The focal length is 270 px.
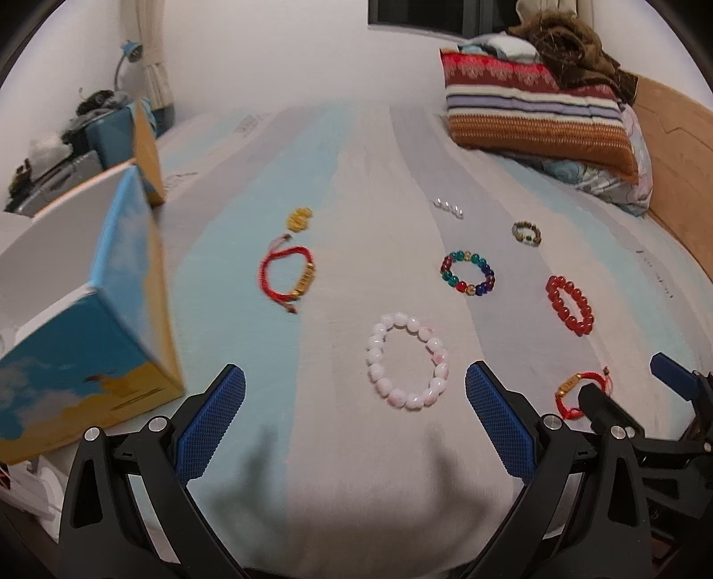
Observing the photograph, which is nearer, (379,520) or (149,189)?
(379,520)

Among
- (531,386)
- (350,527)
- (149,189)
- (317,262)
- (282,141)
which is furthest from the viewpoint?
(282,141)

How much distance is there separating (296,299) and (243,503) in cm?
16.8

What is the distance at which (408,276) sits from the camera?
10.22 inches

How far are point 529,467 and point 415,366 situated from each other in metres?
0.140

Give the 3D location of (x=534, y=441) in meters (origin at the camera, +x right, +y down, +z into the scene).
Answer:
(0.051, 0.042, 0.057)

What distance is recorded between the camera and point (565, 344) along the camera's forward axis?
20.6 centimetres

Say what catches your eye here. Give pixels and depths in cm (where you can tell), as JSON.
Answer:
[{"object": "open box", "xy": [80, 250]}, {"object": "pink bead bracelet", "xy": [408, 360]}, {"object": "striped bedsheet", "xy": [312, 178], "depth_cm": 44.7}]

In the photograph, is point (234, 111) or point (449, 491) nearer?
point (449, 491)

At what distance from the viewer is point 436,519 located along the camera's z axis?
0.384 ft

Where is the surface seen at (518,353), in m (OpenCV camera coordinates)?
(0.141, 0.052, 0.201)

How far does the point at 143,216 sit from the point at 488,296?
0.363 meters

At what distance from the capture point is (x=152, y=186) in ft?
1.013

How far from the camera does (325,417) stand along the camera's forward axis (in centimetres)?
16.6

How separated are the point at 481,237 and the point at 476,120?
599 millimetres

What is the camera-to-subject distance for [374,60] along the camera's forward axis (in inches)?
33.48

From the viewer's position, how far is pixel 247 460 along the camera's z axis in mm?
142

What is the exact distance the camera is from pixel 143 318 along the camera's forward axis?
14.4 cm
